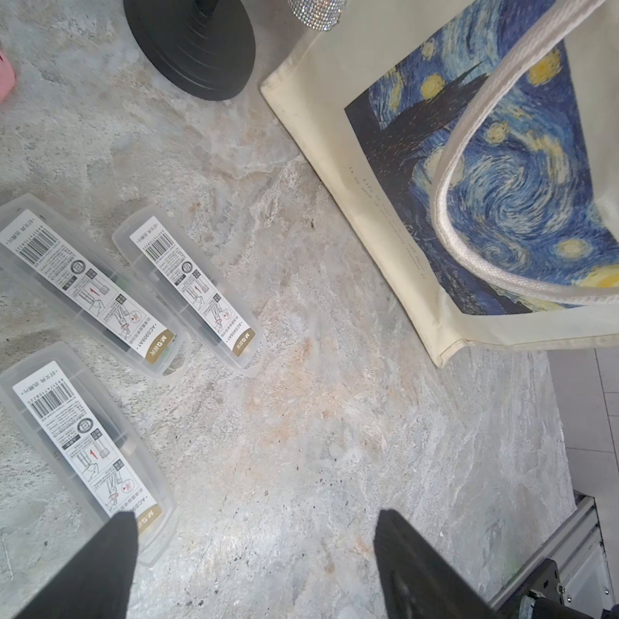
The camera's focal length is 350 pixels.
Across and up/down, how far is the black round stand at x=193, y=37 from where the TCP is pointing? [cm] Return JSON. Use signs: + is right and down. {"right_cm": -5.3, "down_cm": -15.5}
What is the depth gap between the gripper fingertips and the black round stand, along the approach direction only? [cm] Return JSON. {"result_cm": 27.9}
